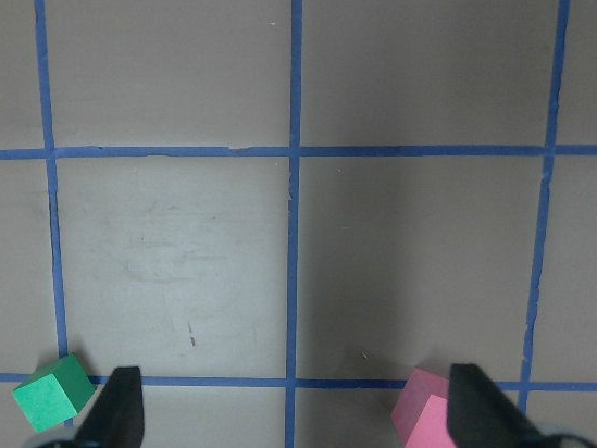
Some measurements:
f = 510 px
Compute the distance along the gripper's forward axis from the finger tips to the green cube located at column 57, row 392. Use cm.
30.3 centimetres
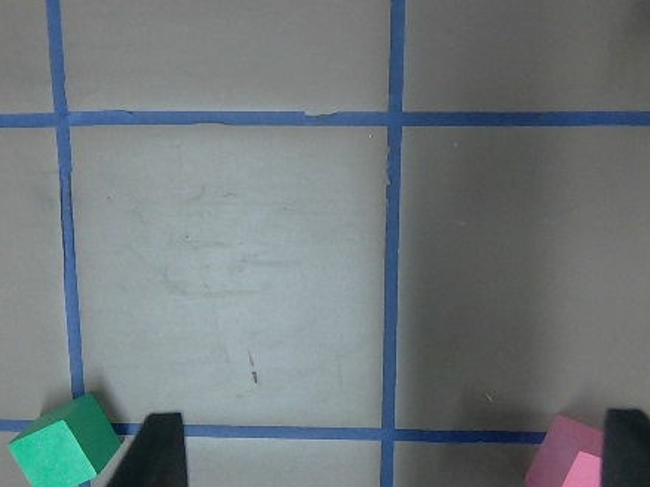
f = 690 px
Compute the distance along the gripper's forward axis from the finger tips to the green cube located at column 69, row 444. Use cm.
30.3 centimetres
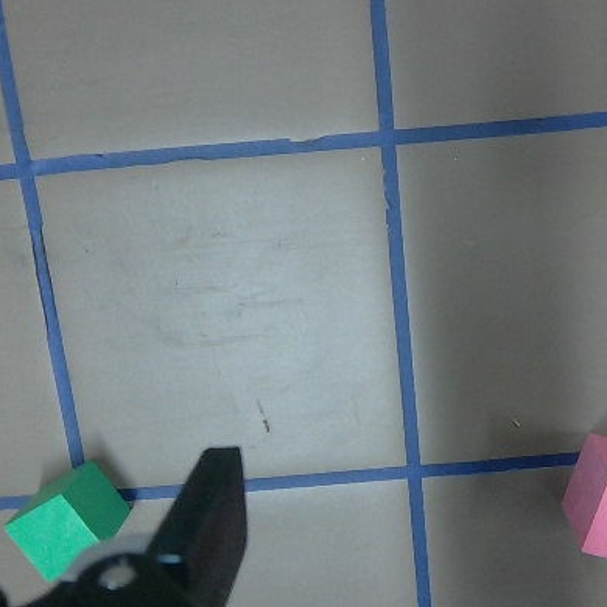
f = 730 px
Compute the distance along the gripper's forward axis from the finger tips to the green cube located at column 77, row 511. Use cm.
28.5 centimetres
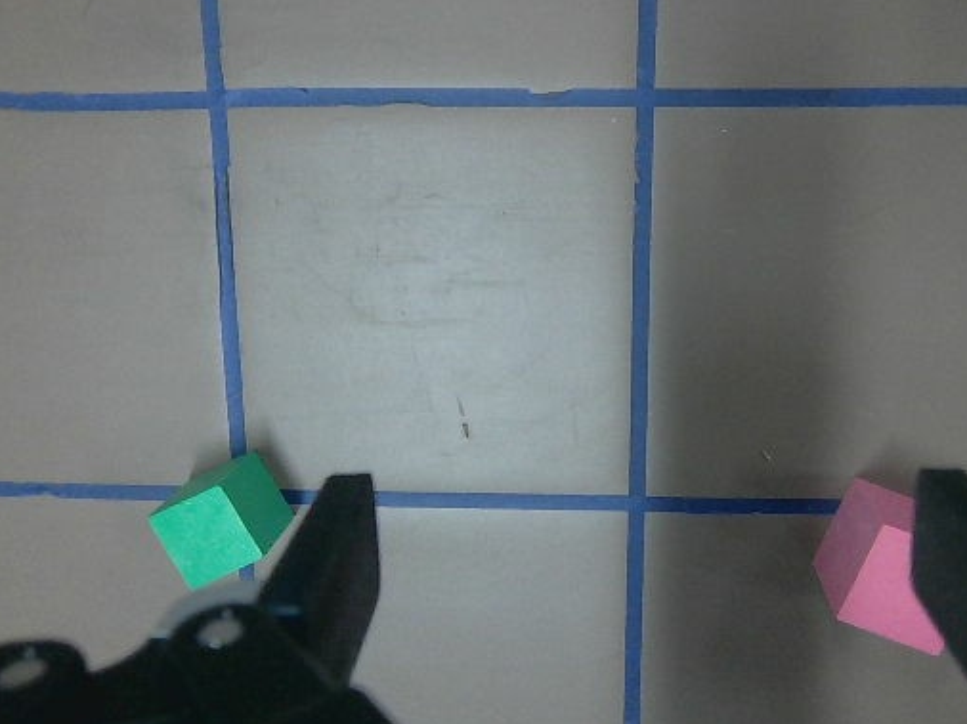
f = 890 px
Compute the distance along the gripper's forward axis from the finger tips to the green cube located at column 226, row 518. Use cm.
30.3 centimetres
